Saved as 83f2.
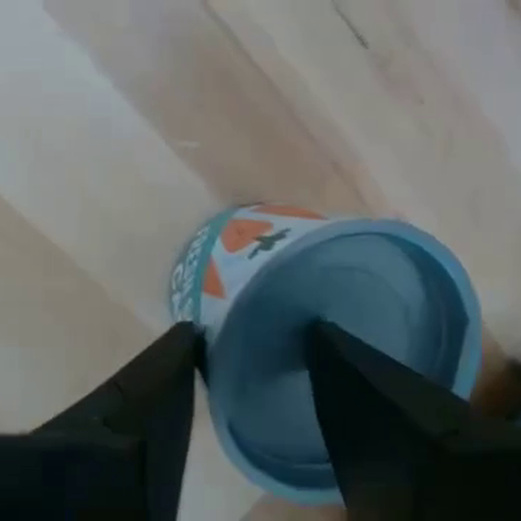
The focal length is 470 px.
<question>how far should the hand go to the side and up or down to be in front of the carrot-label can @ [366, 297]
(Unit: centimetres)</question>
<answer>Right by 2.4 centimeters, up by 1.2 centimeters</answer>
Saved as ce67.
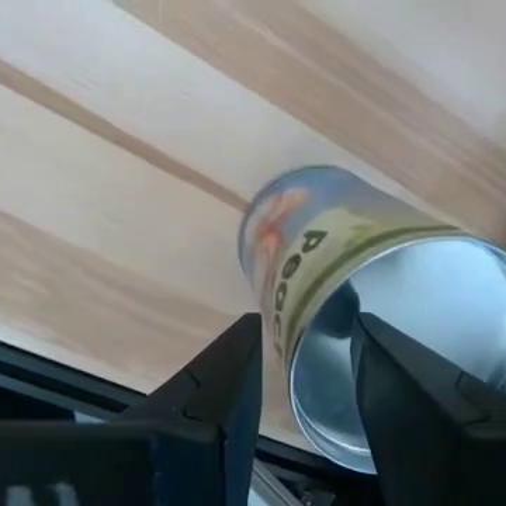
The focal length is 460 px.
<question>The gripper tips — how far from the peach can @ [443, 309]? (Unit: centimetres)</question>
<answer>Approx. 3.3 centimeters</answer>
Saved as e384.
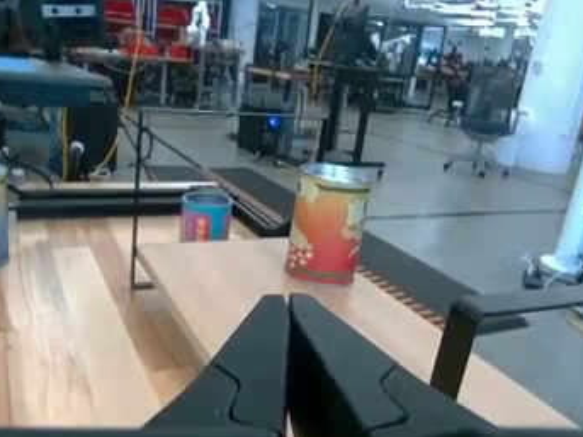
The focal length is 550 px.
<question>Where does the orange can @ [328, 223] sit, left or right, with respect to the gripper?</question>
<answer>Right</answer>
